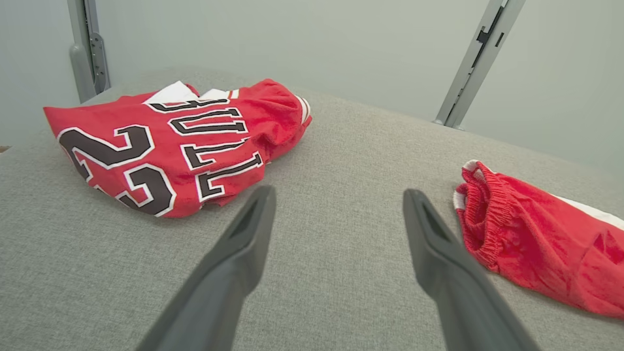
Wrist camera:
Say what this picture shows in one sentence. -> Two crumpled red garments lie apart on a grey surface, with two dark gripper fingers in the foreground and a pale wall behind.
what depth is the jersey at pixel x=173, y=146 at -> 258 mm, roughly.
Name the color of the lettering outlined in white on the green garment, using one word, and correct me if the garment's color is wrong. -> Black (the garment is red, not green)
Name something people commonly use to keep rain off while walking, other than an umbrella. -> A raincoat
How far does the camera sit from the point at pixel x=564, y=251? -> Roughly 252 mm from the viewpoint.
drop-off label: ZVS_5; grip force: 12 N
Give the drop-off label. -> ZVS_5
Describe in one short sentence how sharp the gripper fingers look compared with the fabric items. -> The gripper fingers are blurry, while the fabric items look fairly sharp.
